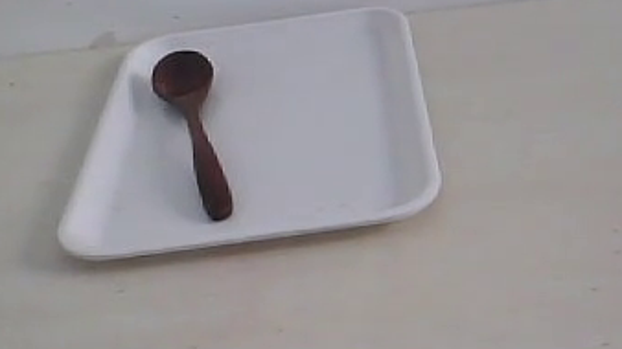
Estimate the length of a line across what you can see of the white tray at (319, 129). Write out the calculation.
Real span ≈ 19.7 cm
Edges: (87, 154), (426, 109)
Apparent span = √((426 − 87)² + (154 − 109)²) = 342 px
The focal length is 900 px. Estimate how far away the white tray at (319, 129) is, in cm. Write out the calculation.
Depth = focal length × real span ÷ apparent span = 900 × 19.7 ÷ 342 = 51.8 cm
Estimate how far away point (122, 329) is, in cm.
41.3
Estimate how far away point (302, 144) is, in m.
0.53
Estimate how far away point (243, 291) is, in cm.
42.5
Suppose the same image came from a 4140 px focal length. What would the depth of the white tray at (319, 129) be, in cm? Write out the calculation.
Depth = focal length × real span ÷ apparent span = 4140 × 19.7 ÷ 342 = 238.5 cm
